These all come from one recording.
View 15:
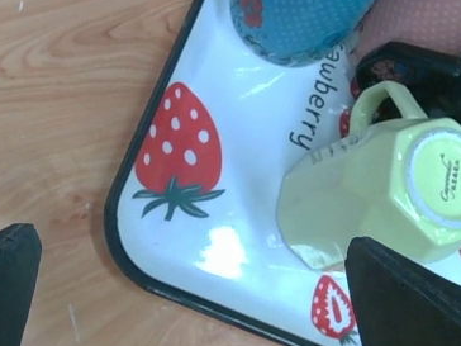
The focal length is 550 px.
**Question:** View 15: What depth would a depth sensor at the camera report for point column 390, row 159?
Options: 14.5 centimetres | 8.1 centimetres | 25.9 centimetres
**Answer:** 25.9 centimetres

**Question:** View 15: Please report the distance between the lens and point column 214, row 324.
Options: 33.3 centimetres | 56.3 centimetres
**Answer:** 33.3 centimetres

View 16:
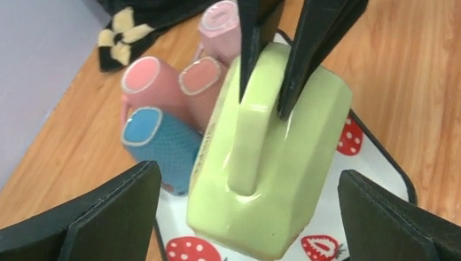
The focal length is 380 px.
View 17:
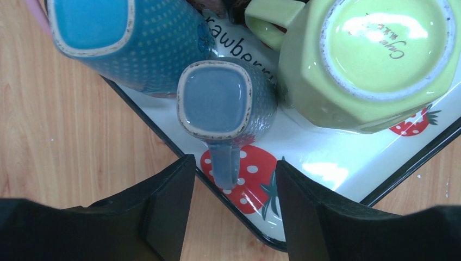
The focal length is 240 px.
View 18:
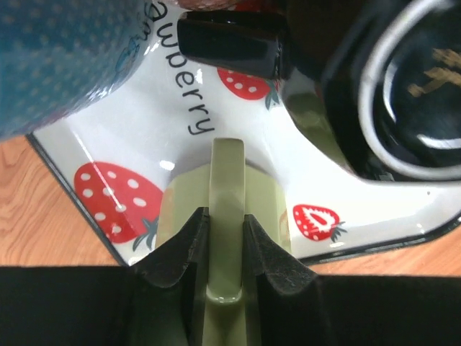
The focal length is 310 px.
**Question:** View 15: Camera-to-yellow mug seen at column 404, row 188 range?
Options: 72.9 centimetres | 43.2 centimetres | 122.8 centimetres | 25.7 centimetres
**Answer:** 25.7 centimetres

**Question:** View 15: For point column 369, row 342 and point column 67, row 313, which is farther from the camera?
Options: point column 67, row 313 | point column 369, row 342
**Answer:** point column 67, row 313

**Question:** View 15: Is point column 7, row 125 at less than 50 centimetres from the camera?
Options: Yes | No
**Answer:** Yes

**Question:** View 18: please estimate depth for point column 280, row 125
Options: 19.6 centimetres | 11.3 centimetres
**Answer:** 19.6 centimetres

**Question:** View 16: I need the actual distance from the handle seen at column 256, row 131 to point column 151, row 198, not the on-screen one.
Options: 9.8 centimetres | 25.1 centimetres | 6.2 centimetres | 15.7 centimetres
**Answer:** 6.2 centimetres

